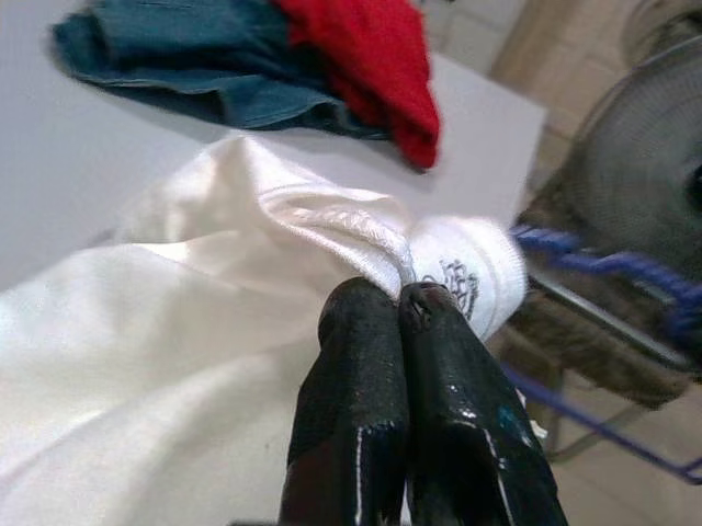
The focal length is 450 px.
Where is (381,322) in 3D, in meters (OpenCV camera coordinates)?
(0.005, 0.009, 0.073)

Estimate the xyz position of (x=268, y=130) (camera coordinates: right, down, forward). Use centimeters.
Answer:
(-7.9, -12.7, 41.2)

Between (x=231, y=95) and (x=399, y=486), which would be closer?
(x=399, y=486)

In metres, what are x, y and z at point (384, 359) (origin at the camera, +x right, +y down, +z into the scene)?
(0.005, 0.014, 0.065)

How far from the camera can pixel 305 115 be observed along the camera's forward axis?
44.0 cm

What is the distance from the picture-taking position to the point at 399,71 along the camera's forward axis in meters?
0.431

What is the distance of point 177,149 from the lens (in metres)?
0.350

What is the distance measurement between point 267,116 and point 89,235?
0.211 metres

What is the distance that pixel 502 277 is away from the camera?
0.399 feet

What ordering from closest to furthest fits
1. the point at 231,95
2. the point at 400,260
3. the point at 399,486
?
the point at 399,486 < the point at 400,260 < the point at 231,95

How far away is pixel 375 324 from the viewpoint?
0.072 meters

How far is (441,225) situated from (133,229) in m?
0.172

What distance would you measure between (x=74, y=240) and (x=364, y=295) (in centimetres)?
22.3

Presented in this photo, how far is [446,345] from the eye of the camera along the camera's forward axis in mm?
67

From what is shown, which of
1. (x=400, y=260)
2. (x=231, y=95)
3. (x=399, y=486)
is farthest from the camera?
(x=231, y=95)

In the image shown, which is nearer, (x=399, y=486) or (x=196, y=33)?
(x=399, y=486)

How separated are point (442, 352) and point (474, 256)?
0.058 meters

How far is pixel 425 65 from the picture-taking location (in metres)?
0.454

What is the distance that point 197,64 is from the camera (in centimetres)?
41.4

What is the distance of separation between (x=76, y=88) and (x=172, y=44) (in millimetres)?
89

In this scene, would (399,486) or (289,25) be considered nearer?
(399,486)

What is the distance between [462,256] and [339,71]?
1.274ft

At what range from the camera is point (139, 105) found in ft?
1.229
